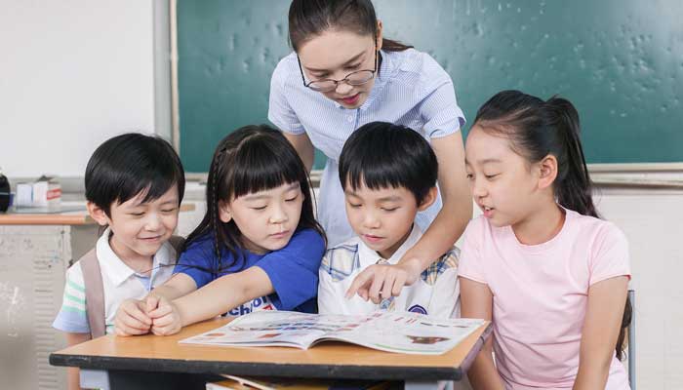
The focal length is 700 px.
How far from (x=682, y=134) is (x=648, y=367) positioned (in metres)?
0.90

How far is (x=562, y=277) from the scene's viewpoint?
1.43 metres

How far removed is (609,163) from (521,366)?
150 centimetres

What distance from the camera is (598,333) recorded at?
4.40 feet

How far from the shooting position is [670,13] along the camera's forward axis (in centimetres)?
260

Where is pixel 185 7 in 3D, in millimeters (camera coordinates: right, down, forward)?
(-695, -839, 3113)

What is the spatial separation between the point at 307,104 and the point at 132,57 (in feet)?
5.40

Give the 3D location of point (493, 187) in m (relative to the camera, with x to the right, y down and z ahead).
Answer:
(0.31, -0.01, 1.42)

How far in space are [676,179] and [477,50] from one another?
2.97 feet

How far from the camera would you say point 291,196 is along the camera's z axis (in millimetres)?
1628

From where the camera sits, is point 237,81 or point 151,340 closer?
point 151,340

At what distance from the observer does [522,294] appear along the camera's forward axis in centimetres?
146

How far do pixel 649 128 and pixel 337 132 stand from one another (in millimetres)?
1468

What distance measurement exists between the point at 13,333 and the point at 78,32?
1.40 m

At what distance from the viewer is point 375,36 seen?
1.57 m

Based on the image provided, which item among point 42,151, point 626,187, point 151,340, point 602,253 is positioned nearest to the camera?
point 151,340

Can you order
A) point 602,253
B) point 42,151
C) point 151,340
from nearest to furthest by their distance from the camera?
1. point 151,340
2. point 602,253
3. point 42,151

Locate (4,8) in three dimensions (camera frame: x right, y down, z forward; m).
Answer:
(-1.62, -0.90, 3.34)

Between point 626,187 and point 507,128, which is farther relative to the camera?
point 626,187

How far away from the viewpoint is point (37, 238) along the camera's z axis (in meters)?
2.65

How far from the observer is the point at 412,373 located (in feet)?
2.95

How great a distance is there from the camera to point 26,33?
3322mm

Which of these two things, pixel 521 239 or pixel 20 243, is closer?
pixel 521 239
